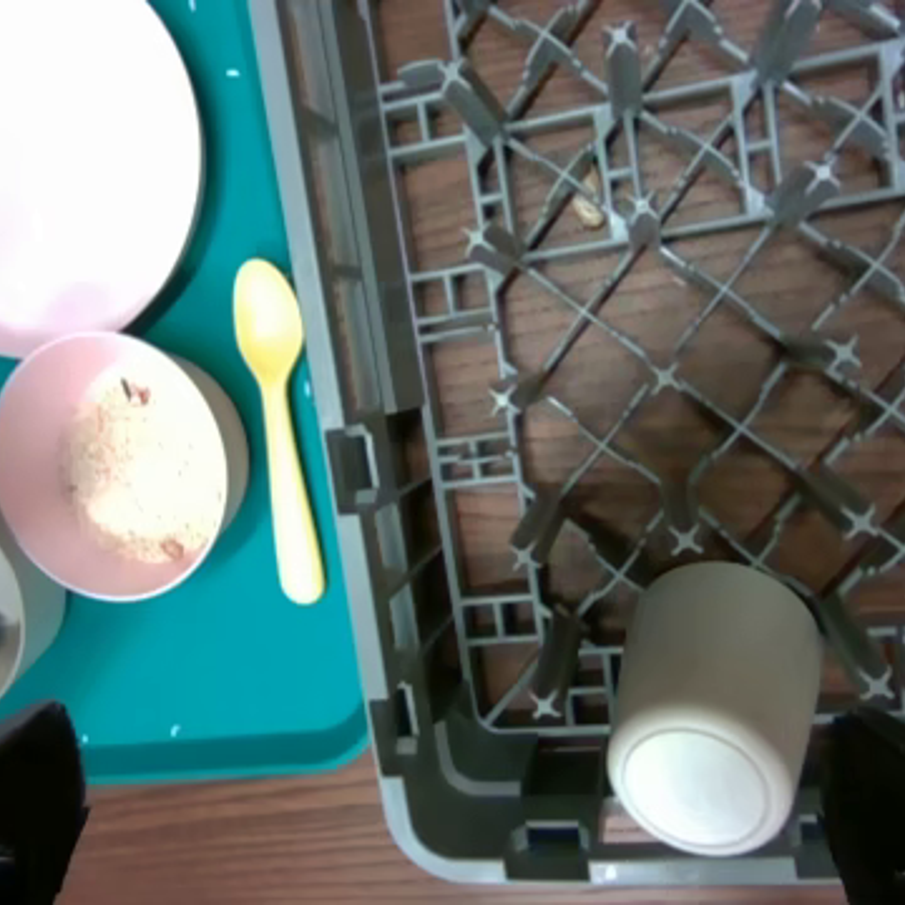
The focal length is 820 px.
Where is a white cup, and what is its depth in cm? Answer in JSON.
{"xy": [715, 705], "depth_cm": 24.9}
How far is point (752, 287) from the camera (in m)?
0.323
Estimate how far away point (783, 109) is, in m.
0.309
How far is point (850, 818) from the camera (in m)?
0.089
